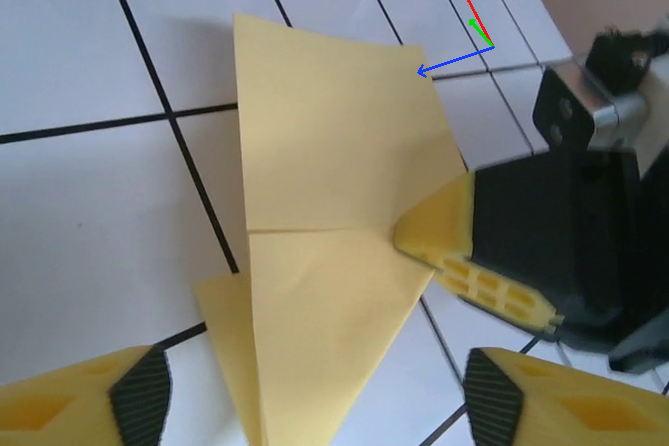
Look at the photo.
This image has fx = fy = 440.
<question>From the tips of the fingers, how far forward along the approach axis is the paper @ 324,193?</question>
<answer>9.9 cm or so.</answer>
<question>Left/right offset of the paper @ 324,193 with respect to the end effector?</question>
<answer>0.4 cm right, approximately.</answer>
